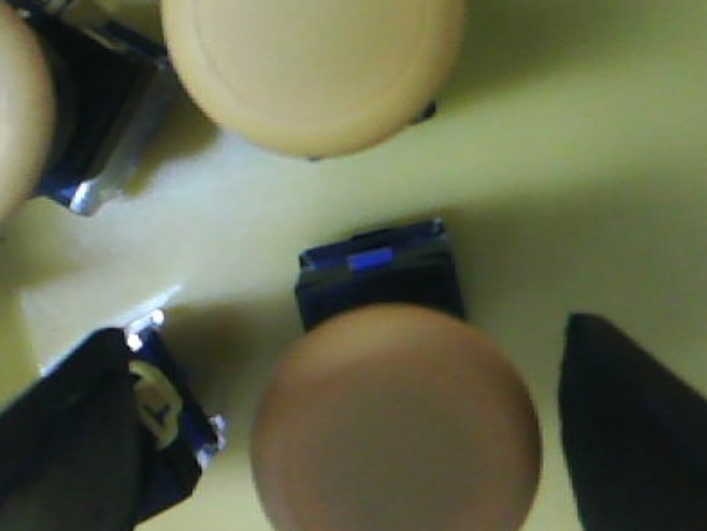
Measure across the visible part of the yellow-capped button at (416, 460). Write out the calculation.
Real size: about 3.8 cm
Edge pixels: (270, 387), (526, 515)
Size in pixels = sqrt((526 - 270)^2 + (515 - 387)^2) = 286 px
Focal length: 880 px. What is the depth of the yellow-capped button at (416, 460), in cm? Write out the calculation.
Depth = focal length * real size / size in pixels = 880 * 3.8 / 286 = 11.7 cm
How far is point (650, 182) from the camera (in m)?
0.190
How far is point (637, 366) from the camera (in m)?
0.098
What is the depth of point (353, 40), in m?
0.114
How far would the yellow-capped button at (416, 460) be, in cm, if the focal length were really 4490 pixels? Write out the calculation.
Depth = focal length * real size / size in pixels = 4490 * 3.8 / 286 = 59.7 cm
